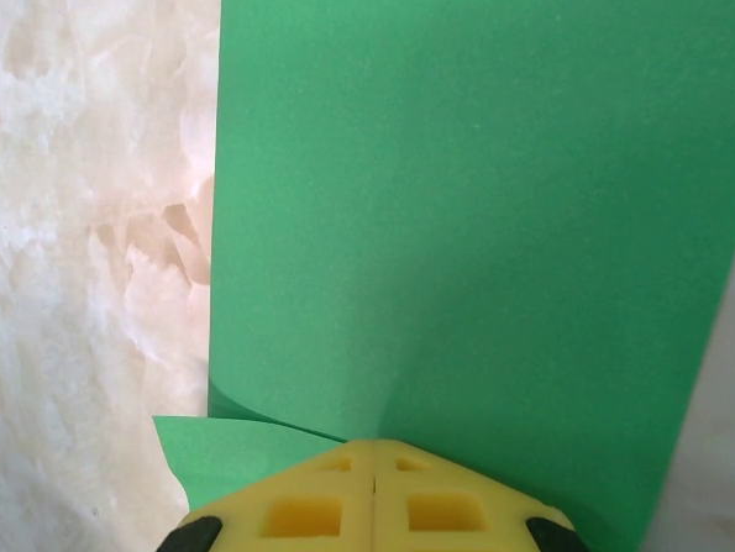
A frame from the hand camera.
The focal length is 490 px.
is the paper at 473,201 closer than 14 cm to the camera yes
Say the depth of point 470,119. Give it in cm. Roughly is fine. about 8 cm
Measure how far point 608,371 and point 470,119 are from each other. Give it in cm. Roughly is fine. about 4 cm
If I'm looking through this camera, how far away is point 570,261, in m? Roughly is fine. about 0.07 m
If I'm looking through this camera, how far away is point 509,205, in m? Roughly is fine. about 0.07 m
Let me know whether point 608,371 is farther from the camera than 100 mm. no
